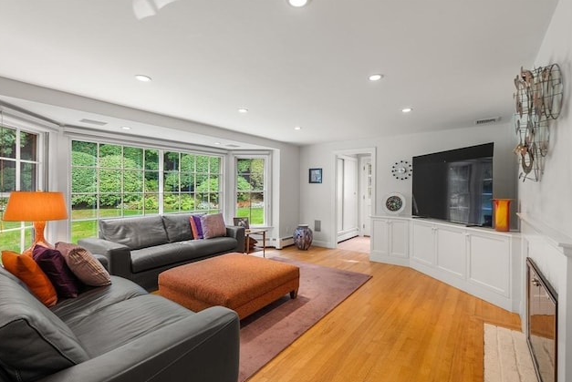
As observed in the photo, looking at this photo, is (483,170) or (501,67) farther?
(483,170)

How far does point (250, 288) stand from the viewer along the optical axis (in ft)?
8.43

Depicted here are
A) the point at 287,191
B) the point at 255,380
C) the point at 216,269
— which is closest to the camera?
the point at 255,380

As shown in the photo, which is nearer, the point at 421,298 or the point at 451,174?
the point at 421,298

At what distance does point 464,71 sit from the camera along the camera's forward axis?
2.27 meters

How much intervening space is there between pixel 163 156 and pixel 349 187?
14.2 feet

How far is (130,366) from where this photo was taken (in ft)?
3.39

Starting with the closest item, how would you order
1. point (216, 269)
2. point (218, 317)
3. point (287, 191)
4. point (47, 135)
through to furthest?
point (218, 317)
point (216, 269)
point (47, 135)
point (287, 191)

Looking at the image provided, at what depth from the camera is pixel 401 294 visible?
11.1ft

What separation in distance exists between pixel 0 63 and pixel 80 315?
206 centimetres

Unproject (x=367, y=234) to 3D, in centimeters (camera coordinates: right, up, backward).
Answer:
(218, -118, -740)

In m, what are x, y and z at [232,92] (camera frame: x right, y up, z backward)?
(-0.54, 1.00, -2.78)

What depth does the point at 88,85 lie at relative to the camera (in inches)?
103

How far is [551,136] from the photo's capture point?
1585mm

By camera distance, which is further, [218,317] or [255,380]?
[255,380]

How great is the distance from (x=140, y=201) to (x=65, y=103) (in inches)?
80.9

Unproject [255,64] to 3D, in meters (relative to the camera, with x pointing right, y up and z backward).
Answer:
(-0.24, 0.99, -2.14)

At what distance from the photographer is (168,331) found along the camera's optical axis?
1.27 metres

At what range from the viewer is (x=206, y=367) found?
1.31 meters

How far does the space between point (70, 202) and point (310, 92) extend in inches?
139

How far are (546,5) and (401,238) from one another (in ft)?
12.3

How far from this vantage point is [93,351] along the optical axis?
141 centimetres

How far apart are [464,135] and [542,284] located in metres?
3.35
